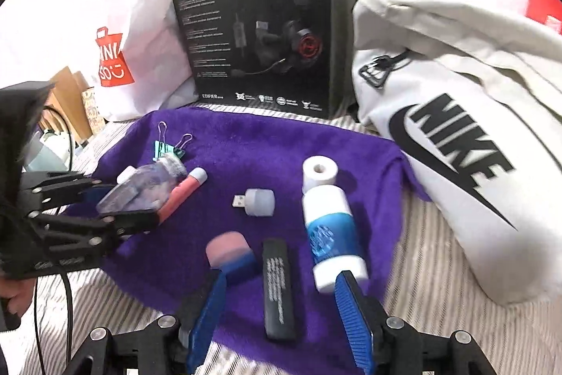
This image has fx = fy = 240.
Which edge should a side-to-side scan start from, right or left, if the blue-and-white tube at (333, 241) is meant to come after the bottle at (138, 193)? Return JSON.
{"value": "left"}
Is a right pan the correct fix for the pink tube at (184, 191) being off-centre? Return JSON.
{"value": "no"}
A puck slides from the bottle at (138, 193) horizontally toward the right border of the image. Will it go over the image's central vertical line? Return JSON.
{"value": "yes"}
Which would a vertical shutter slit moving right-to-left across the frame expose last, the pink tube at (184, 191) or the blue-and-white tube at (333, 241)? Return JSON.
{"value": "the pink tube"}
